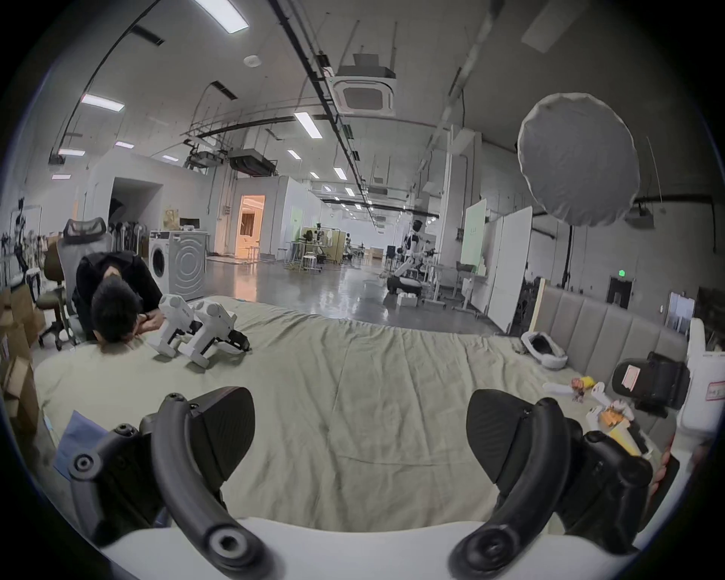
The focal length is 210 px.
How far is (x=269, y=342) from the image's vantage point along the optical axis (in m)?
0.70

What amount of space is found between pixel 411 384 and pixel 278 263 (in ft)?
21.04

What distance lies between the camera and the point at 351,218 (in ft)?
23.52

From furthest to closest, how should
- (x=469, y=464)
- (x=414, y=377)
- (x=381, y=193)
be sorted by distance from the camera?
1. (x=381, y=193)
2. (x=414, y=377)
3. (x=469, y=464)

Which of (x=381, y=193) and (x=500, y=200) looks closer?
(x=500, y=200)

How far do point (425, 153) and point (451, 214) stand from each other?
2.24 metres

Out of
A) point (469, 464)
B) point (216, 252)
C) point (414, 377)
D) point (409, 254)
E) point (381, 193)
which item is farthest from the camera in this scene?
point (381, 193)

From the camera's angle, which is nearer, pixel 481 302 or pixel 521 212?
pixel 521 212

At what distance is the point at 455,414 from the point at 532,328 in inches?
39.09

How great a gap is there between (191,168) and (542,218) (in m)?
12.99

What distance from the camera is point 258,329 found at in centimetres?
78.5

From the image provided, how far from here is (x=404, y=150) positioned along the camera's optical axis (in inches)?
237.68

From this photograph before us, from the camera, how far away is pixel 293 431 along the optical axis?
1.158 feet

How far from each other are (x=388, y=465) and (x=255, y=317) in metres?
0.82

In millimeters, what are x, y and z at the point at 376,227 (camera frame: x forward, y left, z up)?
(7059, -474, 2168)

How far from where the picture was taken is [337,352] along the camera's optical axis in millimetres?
717

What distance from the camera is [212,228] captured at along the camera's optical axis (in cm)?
574.8

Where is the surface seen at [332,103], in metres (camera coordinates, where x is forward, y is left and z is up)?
(3.250, 0.601, 3.846)

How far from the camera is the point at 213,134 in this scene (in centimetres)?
381.6

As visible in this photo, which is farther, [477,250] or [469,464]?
[477,250]

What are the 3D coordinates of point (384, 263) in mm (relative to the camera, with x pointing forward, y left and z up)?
(6728, -693, 900)

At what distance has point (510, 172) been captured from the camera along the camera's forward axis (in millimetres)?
5186

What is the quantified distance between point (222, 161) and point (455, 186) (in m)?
7.39
